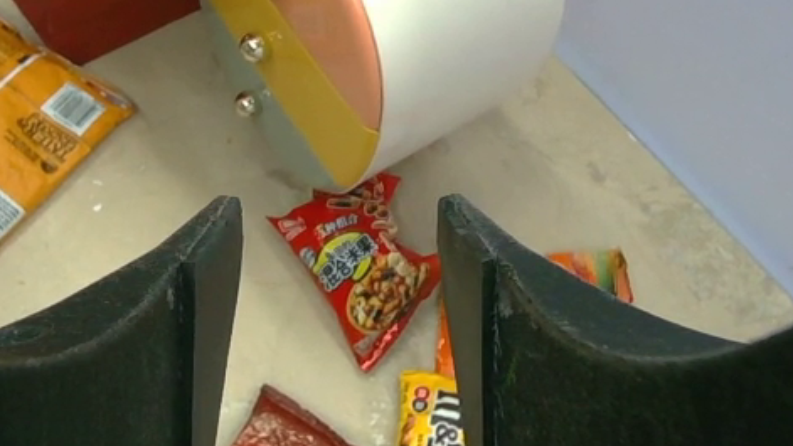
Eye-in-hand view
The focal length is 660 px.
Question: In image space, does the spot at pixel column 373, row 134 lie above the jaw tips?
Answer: yes

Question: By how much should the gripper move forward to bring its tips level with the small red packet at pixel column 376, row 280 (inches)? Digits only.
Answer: 5.6

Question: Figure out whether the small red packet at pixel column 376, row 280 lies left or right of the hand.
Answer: right

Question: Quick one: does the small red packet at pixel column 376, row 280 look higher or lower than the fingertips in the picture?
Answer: lower

